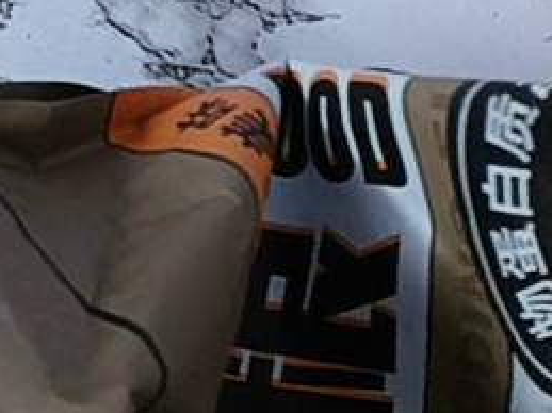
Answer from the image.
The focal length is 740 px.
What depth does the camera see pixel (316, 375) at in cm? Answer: 16.1
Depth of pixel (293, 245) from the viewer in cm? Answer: 16.1
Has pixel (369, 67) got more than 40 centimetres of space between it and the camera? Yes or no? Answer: No.
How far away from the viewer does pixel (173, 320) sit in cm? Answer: 9.1
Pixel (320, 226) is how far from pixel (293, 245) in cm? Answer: 0.7
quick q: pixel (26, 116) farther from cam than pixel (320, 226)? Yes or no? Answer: No.
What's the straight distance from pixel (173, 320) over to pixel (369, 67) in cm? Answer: 14.1
